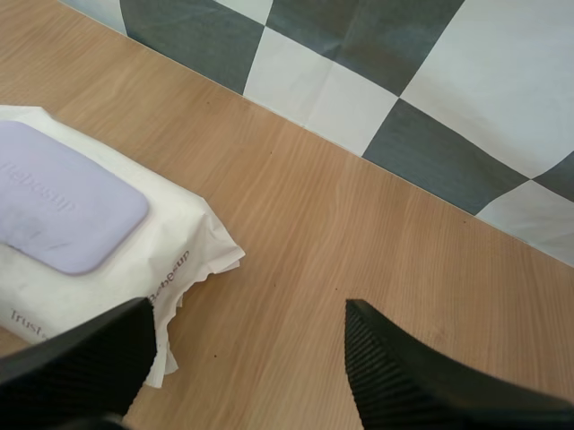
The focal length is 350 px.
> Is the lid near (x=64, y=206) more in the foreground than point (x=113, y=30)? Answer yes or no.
yes
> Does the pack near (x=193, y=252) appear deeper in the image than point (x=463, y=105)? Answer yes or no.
no
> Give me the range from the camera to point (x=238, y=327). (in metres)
Somewhere near 0.269 m.
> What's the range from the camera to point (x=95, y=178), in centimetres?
I'd estimate 21.6 cm.
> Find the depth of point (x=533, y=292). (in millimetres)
Maybe 383 mm.
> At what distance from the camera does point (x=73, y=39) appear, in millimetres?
Close to 368 mm.
